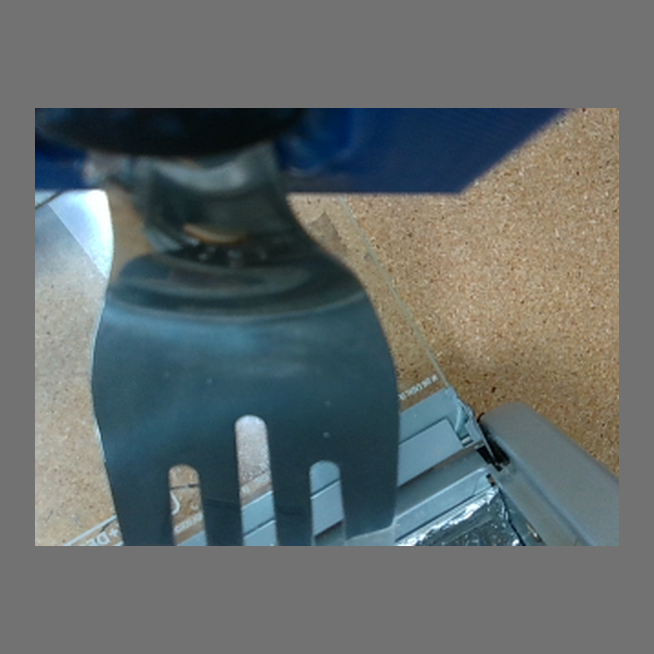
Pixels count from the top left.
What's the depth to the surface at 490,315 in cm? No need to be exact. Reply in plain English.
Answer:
28 centimetres or so.
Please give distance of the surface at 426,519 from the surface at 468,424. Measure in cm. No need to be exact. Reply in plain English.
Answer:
Straight line: 4 centimetres.
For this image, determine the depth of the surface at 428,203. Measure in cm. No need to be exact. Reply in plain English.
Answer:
About 26 centimetres.
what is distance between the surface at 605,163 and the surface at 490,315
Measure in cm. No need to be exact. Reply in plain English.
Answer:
About 9 centimetres.
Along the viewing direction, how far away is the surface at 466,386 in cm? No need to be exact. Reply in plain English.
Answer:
The surface at 466,386 sits about 28 centimetres away.
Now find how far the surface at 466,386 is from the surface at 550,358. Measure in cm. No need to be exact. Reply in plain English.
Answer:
Straight line: 4 centimetres.
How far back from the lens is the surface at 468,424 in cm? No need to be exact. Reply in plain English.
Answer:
It's about 21 centimetres away.
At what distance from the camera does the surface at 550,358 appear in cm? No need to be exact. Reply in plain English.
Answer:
About 28 centimetres from the camera.
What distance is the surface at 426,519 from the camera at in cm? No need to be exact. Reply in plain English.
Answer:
It's about 20 centimetres away.
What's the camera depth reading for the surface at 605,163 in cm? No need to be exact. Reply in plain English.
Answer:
27 centimetres or so.
